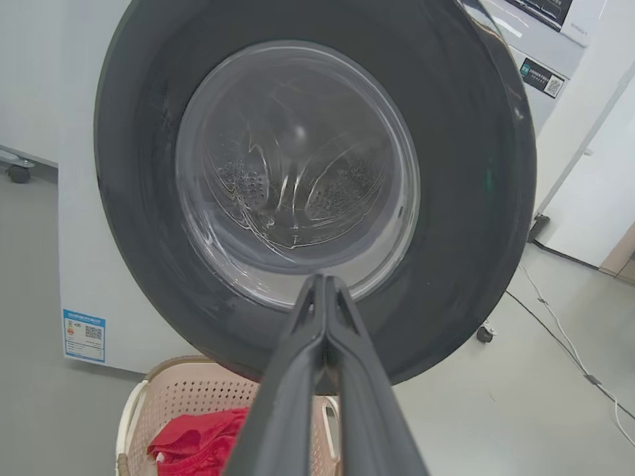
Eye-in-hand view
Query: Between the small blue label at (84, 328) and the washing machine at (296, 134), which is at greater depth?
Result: small blue label
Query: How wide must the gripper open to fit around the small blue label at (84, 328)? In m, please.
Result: 0.066
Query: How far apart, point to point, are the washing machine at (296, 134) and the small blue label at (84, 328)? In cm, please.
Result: 45.8
